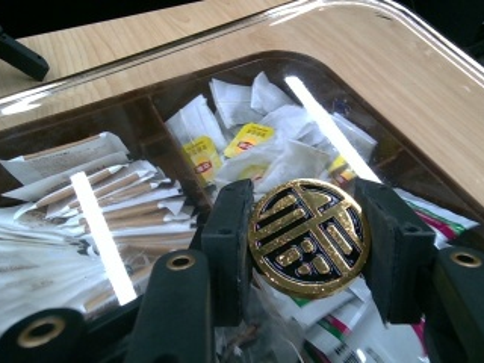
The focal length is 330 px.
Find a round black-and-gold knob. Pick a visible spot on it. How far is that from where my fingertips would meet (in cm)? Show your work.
Where the fingertips would meet: pixel (302, 200), depth ≈ 11.2 cm
Round black-and-gold knob: pixel (307, 236), depth ≈ 9.0 cm
Forward = object depth - fingertip depth = 9.0 - 11.2 = -2.2 cm
Right of the fingertips ≈ 0.0 cm
Down from the fingertips ≈ 0.9 cm
Total distance = √(forward² + right² + down²) = √((-2.2)² + 0.0² + 0.9²) = 2.4 cm
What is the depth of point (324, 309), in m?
0.158
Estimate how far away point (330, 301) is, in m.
0.161
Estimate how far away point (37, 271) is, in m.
0.156
